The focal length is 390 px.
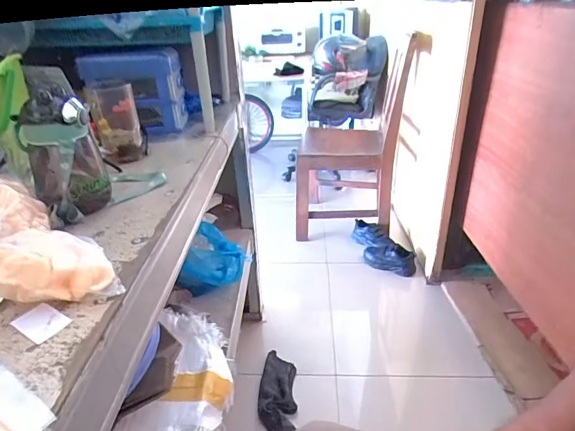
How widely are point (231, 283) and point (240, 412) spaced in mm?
542

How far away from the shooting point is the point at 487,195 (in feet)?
4.017

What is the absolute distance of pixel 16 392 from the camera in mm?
292

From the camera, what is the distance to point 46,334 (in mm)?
346

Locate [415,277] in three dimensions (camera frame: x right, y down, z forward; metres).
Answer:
(0.535, 0.259, 1.633)

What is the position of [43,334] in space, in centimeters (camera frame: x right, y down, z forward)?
(-21.5, 10.5, 34.5)

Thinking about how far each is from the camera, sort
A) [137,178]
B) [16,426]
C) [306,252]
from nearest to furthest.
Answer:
[16,426] < [137,178] < [306,252]

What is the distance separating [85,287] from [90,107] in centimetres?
37.0

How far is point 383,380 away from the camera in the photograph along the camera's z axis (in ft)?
4.031

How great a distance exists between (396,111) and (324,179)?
544mm

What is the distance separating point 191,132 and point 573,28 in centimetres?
83.3

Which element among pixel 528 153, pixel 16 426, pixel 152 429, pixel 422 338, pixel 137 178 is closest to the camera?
pixel 16 426

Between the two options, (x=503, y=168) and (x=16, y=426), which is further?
(x=503, y=168)

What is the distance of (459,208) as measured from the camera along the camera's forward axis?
1571 millimetres

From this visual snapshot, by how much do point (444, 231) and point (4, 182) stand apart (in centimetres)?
150.0

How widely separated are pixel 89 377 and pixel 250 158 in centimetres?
255.9

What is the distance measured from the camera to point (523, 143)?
3.434 ft

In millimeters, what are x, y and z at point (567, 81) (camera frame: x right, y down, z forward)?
(591, -283, 827)

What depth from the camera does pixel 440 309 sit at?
1630 mm

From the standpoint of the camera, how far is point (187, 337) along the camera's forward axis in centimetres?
66.6

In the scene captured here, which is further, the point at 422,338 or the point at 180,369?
the point at 422,338

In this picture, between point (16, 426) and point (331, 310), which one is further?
point (331, 310)

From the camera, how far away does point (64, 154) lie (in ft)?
1.545
